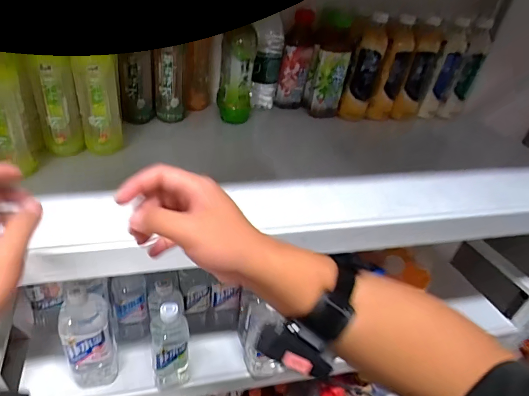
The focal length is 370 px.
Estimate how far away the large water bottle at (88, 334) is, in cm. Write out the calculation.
Endpoints: (76, 282), (96, 386)
Actual size ≈ 18.9 cm
Size in the image = √((96 − 76)² + (386 − 282)²) = 106 px
Depth = focal length × actual size ÷ size in the image = 370 × 18.9 ÷ 106 = 66.0 cm
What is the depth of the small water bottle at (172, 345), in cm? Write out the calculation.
Endpoints: (168, 301), (172, 386)
Actual size ≈ 15.3 cm
Size in the image = √((172 − 168)² + (386 − 301)²) = 85 px
Depth = focal length × actual size ÷ size in the image = 370 × 15.3 ÷ 85 = 66.6 cm
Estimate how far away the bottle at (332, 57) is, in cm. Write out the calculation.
Endpoints: (344, 11), (319, 118)
Actual size ≈ 24.0 cm
Size in the image = √((344 − 319)² + (118 − 11)²) = 110 px
Depth = focal length × actual size ÷ size in the image = 370 × 24.0 ÷ 110 = 80.7 cm
